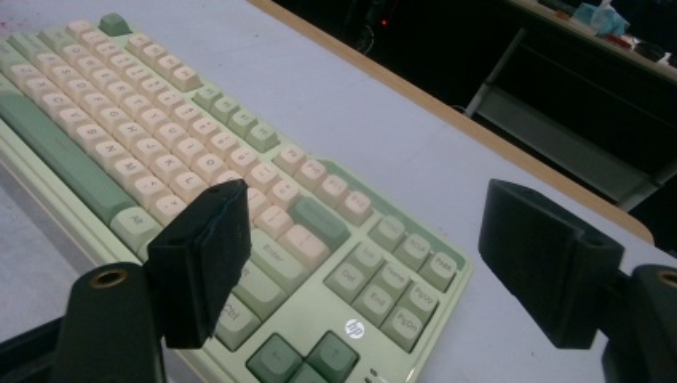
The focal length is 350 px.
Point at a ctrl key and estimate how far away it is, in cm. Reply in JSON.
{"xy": [273, 363], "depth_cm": 15.0}
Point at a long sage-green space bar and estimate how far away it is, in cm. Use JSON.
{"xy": [104, 197], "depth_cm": 18.3}
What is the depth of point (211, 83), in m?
0.280
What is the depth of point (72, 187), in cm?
18.8
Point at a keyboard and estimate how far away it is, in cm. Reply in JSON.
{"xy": [128, 133], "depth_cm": 21.7}
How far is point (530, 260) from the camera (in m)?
0.080
